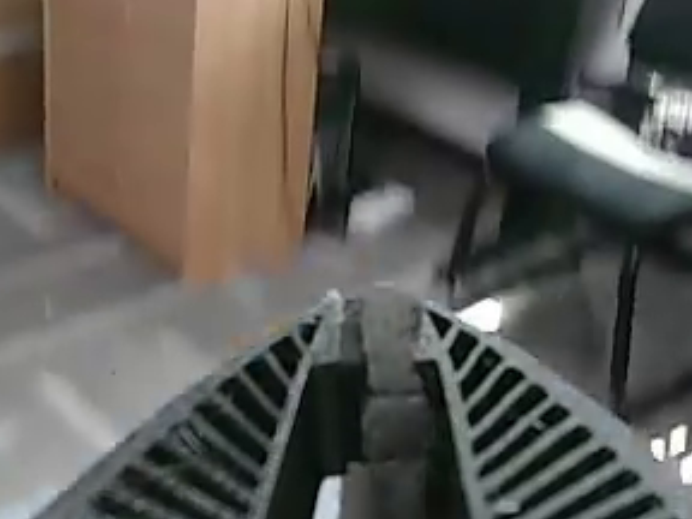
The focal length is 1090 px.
1. What's the camera's distance to the spot at [18, 37]? No need to be exact.
2.6 metres.
2. I want to know how far the spot at [683, 22] is from the camera. No need to be exact.
2.1 metres.
3. Give me the depth of the spot at [42, 366]. No need to be exact.
2.0 metres.
4. Range to the spot at [450, 128]? No need to be exact.
2.7 metres.
5. How do the spot at [193, 512] and the dark shirt seen at [385, 515] compare, which is closer to the camera?
The spot at [193, 512].
